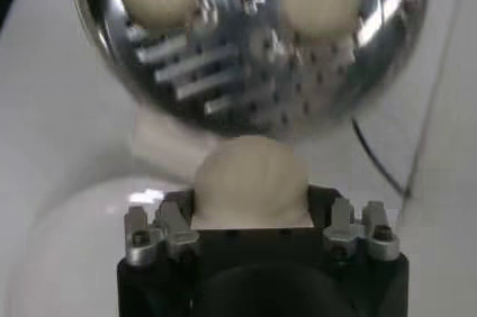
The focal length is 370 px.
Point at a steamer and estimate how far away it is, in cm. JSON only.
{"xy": [251, 17], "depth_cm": 36.3}
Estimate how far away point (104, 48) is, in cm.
29.9
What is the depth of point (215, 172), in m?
0.226
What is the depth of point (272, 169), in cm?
22.6
